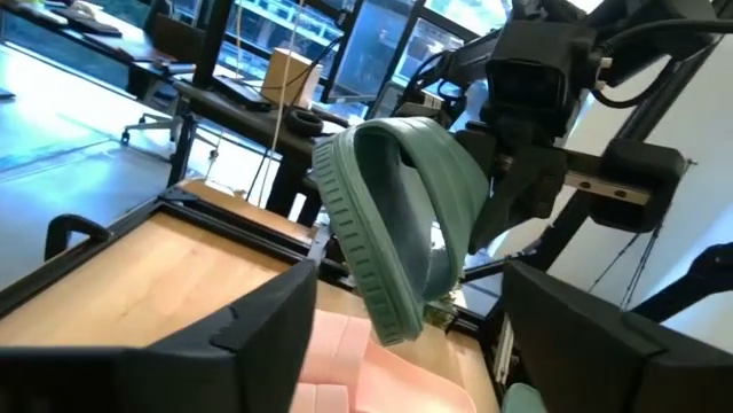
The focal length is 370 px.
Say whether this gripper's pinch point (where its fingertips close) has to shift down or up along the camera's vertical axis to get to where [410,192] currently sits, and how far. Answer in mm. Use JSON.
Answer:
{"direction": "up", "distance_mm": 30}

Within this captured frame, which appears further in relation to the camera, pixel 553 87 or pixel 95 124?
pixel 95 124

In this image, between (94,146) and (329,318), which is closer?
(329,318)

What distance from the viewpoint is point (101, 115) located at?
9.112ft

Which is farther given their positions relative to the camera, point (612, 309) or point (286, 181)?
point (286, 181)

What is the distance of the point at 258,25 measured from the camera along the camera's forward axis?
306.2 cm

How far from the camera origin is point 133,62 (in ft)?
5.38

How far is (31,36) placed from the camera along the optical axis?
3.02 m

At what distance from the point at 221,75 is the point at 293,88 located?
0.23 meters

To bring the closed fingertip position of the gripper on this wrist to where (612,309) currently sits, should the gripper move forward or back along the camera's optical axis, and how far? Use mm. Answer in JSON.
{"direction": "back", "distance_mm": 40}

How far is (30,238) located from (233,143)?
1692 mm

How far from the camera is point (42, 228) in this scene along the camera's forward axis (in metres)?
1.65

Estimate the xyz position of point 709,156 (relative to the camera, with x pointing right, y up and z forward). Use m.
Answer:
(2.639, 0.413, 2.849)

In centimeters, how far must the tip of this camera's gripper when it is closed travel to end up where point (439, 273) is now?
10.6

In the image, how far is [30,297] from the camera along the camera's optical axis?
457 millimetres

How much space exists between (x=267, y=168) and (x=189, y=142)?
4.099ft

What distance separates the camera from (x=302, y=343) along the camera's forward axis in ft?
0.30

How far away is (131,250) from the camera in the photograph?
0.60m

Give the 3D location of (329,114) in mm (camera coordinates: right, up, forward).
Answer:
(-132, 311, 1208)

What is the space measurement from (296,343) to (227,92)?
110.7 centimetres

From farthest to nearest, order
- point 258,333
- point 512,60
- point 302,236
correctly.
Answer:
point 302,236
point 512,60
point 258,333

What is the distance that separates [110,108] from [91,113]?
0.21 metres

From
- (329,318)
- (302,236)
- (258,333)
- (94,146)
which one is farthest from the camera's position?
(94,146)

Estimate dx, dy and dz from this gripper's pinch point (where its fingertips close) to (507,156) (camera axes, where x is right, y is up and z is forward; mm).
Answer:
(91, 58, 161)

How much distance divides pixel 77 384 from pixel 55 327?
547mm

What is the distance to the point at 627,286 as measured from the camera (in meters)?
3.27

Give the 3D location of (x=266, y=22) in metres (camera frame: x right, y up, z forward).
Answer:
(-0.858, 1.550, 3.049)
